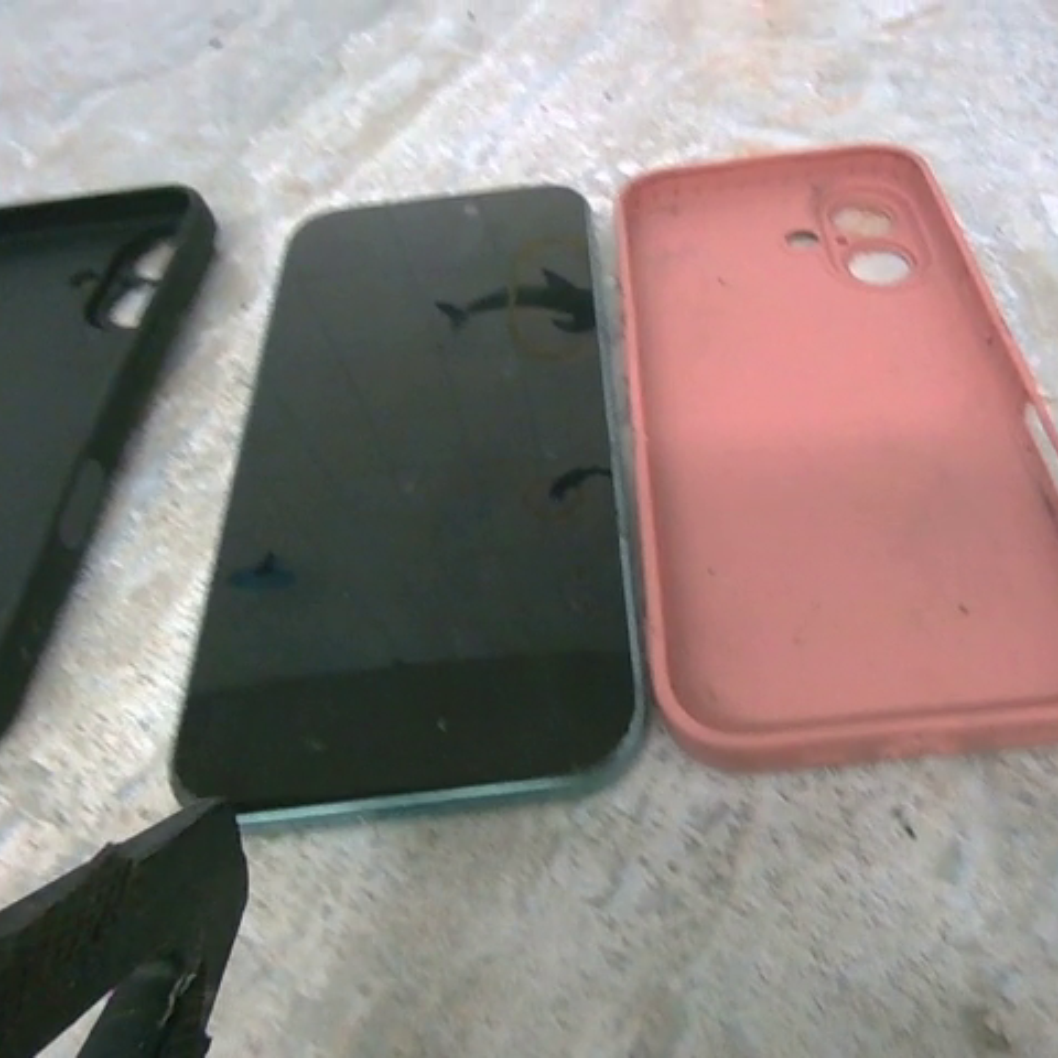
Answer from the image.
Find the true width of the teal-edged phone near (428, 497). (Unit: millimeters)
approximately 70 mm

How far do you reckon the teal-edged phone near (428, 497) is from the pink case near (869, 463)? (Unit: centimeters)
approximately 8 cm

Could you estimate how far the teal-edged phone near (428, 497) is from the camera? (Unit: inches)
approximately 6 in

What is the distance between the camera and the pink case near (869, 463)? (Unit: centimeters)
approximately 16 cm

